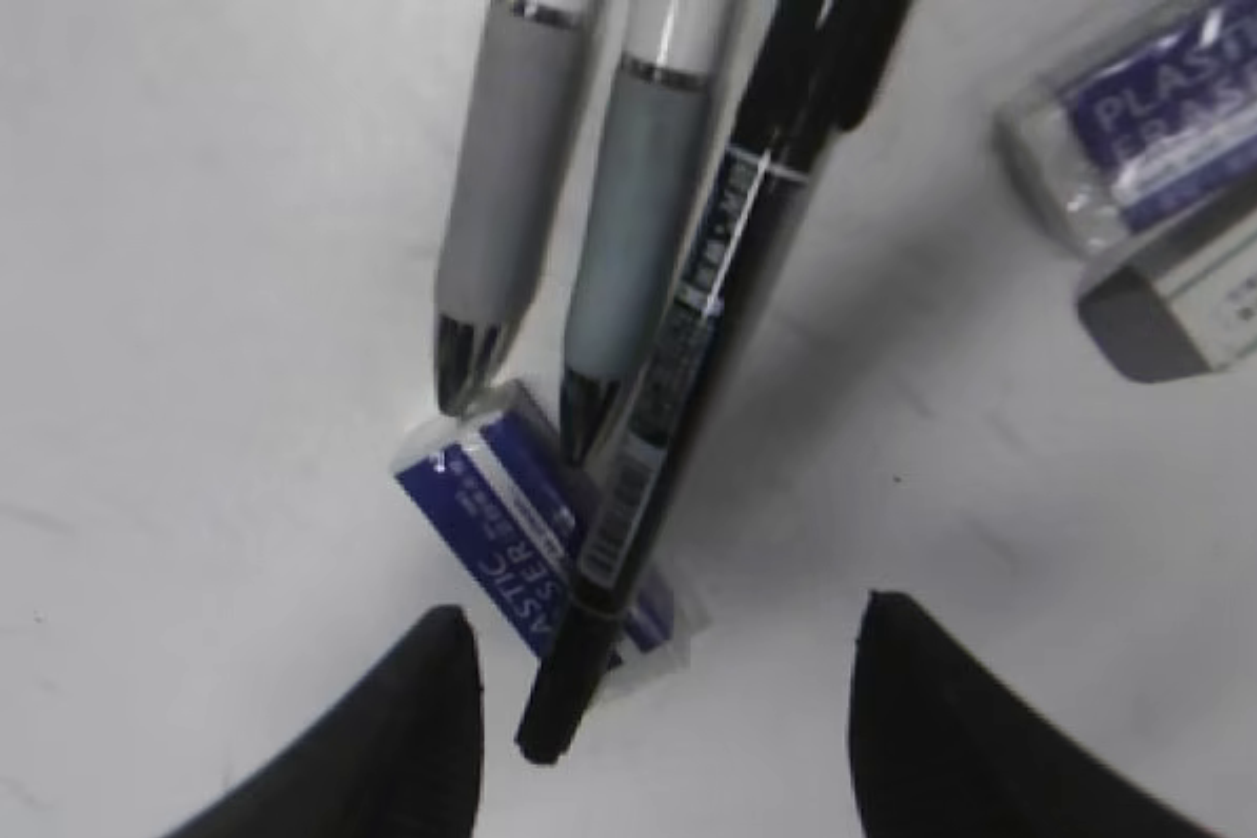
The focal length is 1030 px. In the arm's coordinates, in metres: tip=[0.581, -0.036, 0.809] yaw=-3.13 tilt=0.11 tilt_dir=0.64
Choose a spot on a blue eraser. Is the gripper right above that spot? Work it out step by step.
Blue eraser: pixel (540, 540)
Going straight down, the gripper lands at: (685, 514)
Error right in the image ≈ -0.020 m
Error up in the image ≈ 0.002 m
Image right, in the arm's axes = (cos(yaw), sin(yaw)) = (cos(-3.13), sin(-3.13)) = (-1.000, -0.012)
Image up, in the arm's axes = (-sin(yaw), cos(yaw)) = (0.012, -1.000)
Move = error right × image right + error up × image up = -0.020 × (-1.000, -0.012) + 0.002 × (0.012, -1.000) = (0.020, -0.002) m
Target = tip + move = (0.581, -0.036) + (0.020, -0.002) = (0.601, -0.038) m
Length of the move = √(0.020² + (-0.002)²) = 0.02010 m
Lined up (within 0.02 m)? 0.02010 ≥ 0.02, so no
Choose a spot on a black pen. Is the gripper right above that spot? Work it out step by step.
Black pen: pixel (674, 401)
Going straight down, the gripper lands at: (685, 514)
Error right in the image ≈ -0.001 m
Error up in the image ≈ 0.024 m
Image right, in the arm's axes = (cos(yaw), sin(yaw)) = (cos(-3.13), sin(-3.13)) = (-1.000, -0.012)
Image up, in the arm's axes = (-sin(yaw), cos(yaw)) = (0.012, -1.000)
Move = error right × image right + error up × image up = -0.001 × (-1.000, -0.012) + 0.024 × (0.012, -1.000) = (0.001, -0.024) m
Target = tip + move = (0.581, -0.036) + (0.001, -0.024) = (0.582, -0.060) m
Length of the move = √(0.001² + (-0.024)²) = 0.024 m
Lined up (within 0.02 m)? 0.024 ≥ 0.02, so no
